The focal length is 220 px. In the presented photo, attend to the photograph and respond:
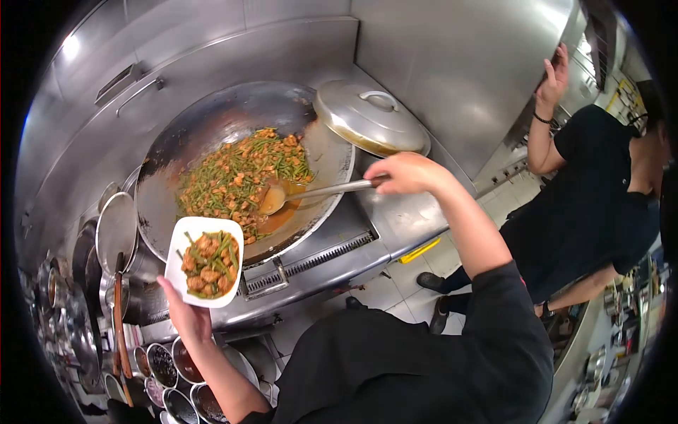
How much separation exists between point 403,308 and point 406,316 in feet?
0.227

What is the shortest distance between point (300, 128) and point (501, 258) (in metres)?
0.723

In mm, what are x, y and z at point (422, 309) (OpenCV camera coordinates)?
(544, 688, 1406)

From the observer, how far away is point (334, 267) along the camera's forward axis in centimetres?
69.0

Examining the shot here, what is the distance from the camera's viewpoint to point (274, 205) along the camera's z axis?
1.997ft

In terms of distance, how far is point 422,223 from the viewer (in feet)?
2.558

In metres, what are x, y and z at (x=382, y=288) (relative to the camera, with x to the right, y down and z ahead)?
(0.250, 0.527, 1.475)

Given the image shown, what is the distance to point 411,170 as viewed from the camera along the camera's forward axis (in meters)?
0.331

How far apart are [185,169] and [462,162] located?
1.012m

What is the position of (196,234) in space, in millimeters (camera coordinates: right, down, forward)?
(-280, 36, 330)

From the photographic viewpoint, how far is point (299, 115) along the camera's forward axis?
2.350ft

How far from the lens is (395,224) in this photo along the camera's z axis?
2.531 ft

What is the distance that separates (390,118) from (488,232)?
1.566 ft

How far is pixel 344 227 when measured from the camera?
2.657 feet

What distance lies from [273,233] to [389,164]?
14.75 inches

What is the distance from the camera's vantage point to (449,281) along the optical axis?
4.687 ft

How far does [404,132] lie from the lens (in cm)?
63.0

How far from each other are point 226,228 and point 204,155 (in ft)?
1.759
